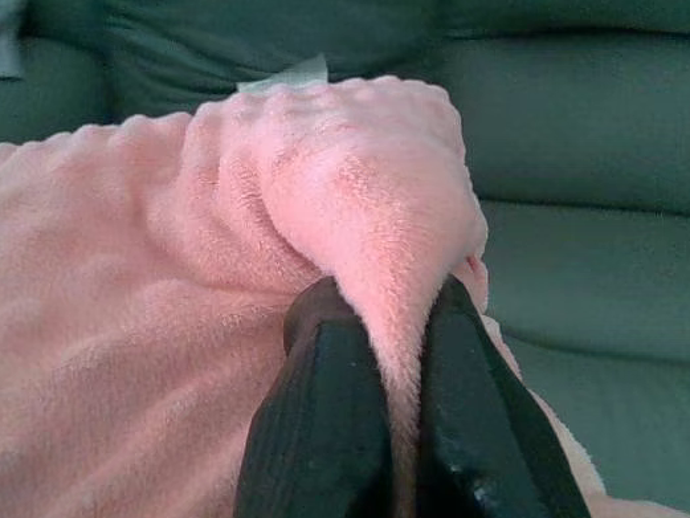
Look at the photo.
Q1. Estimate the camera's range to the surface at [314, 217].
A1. Its depth is about 9.3 centimetres.

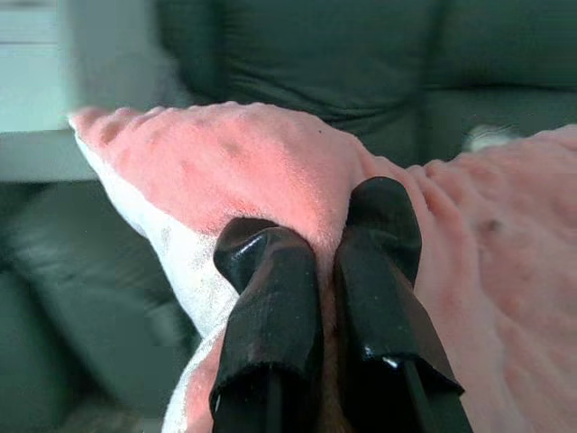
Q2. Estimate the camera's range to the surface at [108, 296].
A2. Its depth is about 44.9 centimetres.

